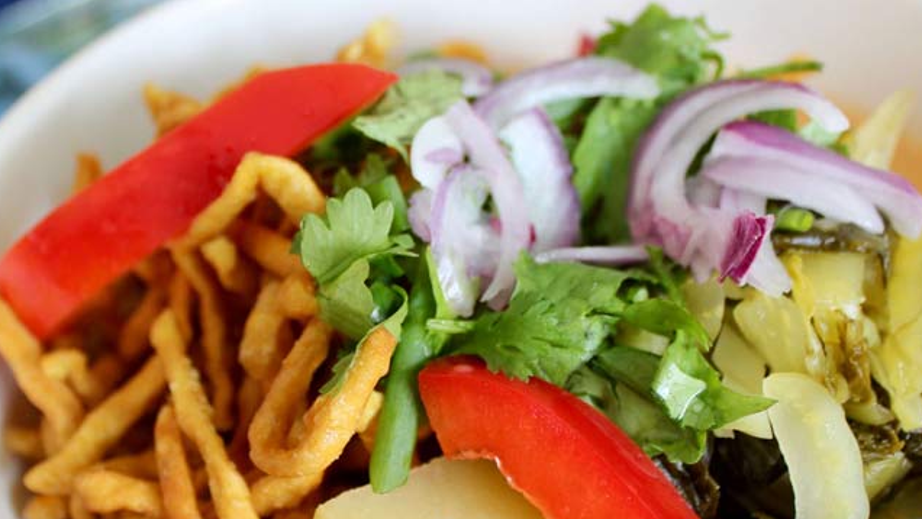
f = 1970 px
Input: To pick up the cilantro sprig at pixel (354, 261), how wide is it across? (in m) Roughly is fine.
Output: 0.02 meters
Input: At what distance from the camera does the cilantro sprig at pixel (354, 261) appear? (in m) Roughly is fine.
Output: 0.27 meters
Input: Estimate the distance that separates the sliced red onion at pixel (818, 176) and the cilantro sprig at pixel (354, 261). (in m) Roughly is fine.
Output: 0.07 meters
